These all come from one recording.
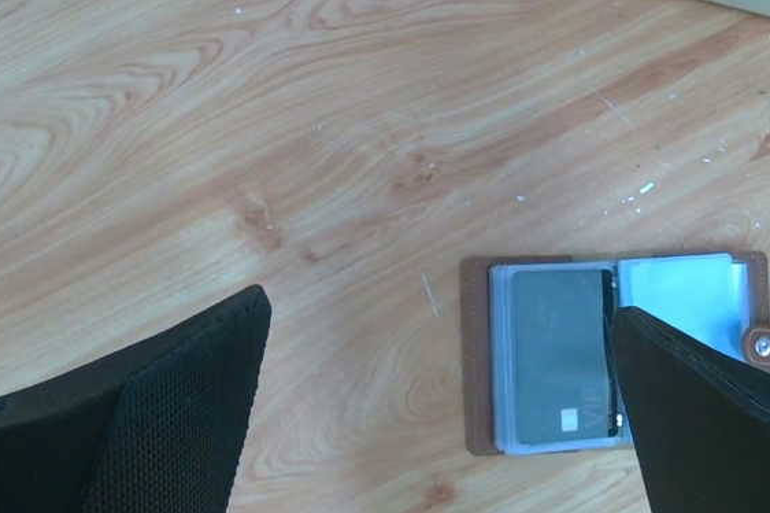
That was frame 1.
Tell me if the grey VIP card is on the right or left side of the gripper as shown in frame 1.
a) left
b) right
b) right

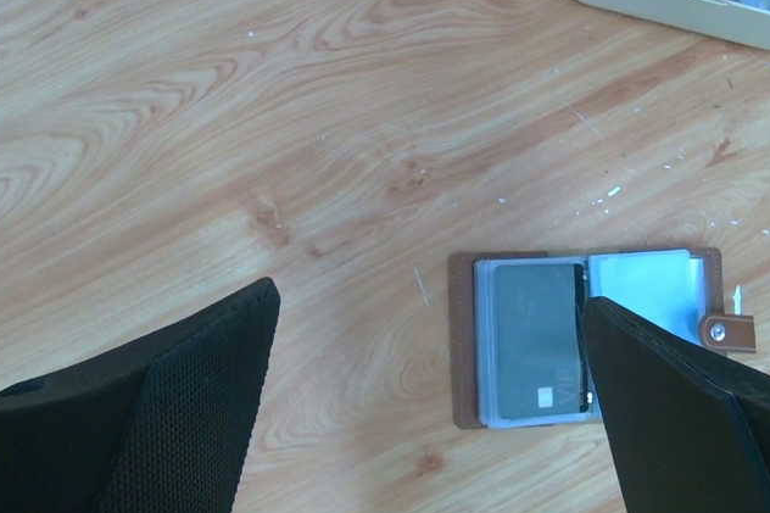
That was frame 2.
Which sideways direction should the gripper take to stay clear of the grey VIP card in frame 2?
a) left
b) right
a) left

